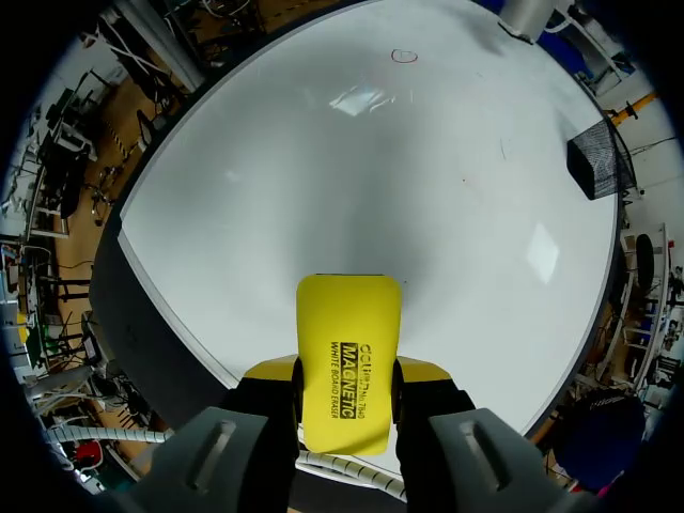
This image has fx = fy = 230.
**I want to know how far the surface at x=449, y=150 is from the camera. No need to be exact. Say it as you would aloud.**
one hundred seventy-one millimetres

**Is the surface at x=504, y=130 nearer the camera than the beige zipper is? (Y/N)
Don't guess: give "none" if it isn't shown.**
none

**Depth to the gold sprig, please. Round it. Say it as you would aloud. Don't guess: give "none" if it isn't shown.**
none

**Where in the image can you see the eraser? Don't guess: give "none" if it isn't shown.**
x=348, y=358

